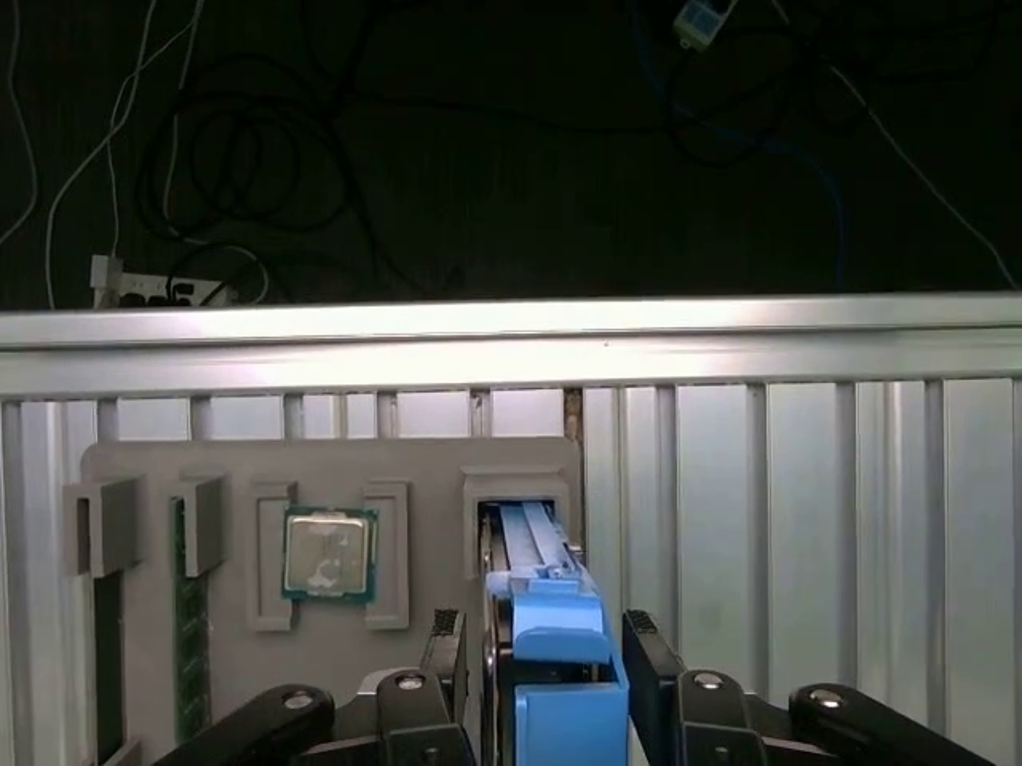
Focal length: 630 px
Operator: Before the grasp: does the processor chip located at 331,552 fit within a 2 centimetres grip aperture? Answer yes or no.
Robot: No.
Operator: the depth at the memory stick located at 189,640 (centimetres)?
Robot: 24.2 centimetres.
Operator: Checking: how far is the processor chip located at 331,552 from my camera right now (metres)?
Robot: 0.249 metres.
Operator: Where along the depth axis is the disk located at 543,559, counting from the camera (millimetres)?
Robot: 163 millimetres.
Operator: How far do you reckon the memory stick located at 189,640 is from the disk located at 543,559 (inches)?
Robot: 6.5 inches.
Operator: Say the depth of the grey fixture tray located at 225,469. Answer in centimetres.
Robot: 25.7 centimetres.
